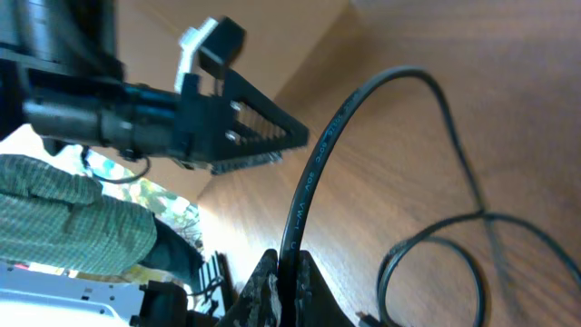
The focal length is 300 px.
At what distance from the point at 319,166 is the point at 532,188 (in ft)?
0.98

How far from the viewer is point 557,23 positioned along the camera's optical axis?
0.36 meters

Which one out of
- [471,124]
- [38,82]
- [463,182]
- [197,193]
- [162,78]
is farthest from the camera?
[197,193]

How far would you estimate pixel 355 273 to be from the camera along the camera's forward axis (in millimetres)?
381

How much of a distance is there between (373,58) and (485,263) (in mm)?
472

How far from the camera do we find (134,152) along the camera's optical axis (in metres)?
0.24

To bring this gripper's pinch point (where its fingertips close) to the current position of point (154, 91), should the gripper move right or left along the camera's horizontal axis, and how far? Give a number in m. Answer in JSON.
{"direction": "left", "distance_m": 0.106}

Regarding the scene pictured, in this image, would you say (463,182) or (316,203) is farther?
(316,203)

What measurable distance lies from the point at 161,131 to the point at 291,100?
62.7 centimetres

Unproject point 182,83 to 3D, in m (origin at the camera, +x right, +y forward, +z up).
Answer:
(-0.076, 0.211, 0.057)

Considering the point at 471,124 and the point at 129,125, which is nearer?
the point at 129,125

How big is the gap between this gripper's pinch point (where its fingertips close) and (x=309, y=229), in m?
0.41

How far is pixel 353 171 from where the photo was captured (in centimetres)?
48.8

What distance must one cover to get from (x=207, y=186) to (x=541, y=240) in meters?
0.85

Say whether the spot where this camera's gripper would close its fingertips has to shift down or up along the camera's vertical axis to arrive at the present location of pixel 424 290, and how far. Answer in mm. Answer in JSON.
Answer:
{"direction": "down", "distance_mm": 100}

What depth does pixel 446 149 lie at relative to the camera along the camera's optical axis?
1.253ft

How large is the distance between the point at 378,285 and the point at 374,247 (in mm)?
49

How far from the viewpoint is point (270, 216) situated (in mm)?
595

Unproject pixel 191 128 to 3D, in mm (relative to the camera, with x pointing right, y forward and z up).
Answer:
(-68, 208, 24)

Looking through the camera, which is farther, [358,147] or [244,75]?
[244,75]

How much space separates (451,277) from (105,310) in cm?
40.2

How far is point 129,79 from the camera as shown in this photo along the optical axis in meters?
0.78

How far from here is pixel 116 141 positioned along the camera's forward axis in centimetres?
23.0

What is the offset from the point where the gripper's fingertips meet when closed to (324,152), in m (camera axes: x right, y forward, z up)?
(0.012, 0.003, 0.038)

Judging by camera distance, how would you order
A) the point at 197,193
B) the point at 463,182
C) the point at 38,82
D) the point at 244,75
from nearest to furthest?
the point at 38,82 < the point at 463,182 < the point at 244,75 < the point at 197,193

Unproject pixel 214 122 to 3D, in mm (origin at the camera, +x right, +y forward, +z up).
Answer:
(-49, 198, 27)

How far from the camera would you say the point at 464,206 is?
326mm
